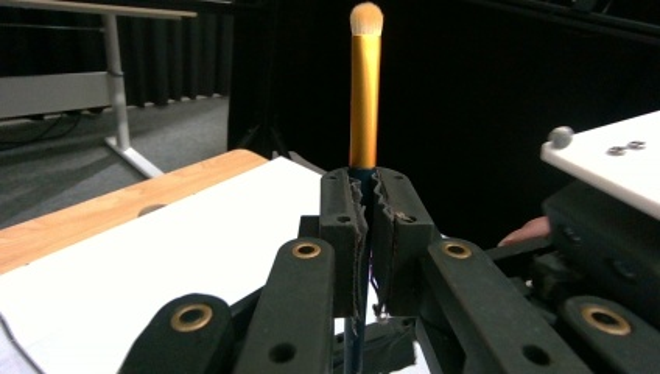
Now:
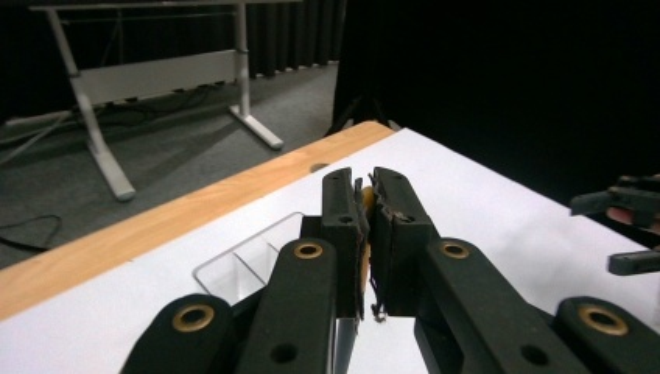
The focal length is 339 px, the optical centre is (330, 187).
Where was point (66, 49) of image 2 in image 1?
out of view
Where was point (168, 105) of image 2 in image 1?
[20, 135]
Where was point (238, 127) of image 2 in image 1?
[115, 161]
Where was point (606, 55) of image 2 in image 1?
[483, 84]
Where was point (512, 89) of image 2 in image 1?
[405, 117]
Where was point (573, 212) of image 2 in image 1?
hidden
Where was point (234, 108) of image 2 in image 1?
[110, 139]
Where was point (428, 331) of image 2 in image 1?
on the gripper
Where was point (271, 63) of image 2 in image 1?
[163, 91]
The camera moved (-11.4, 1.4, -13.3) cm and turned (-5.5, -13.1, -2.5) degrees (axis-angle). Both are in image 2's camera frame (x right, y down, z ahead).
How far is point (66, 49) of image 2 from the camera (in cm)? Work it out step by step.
Match in image 1: out of view, so can't triangulate
Depth by eye ≈ 126.3 cm
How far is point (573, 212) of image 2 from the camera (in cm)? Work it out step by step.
Match in image 1: hidden, so can't triangulate
Depth by eye ≈ 39.1 cm
